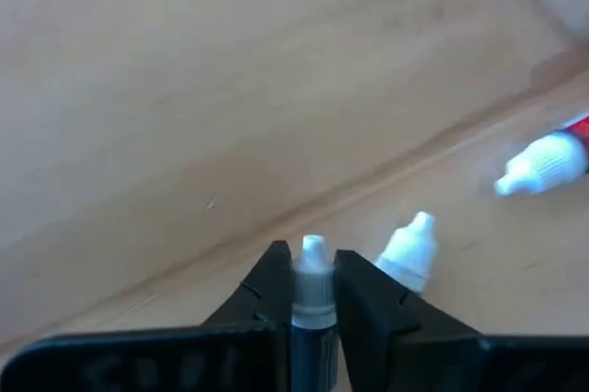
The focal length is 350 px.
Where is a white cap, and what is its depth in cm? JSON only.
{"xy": [551, 163], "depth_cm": 11.6}
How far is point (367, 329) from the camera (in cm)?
6.8
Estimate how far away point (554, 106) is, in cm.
13.1
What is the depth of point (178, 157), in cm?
12.2
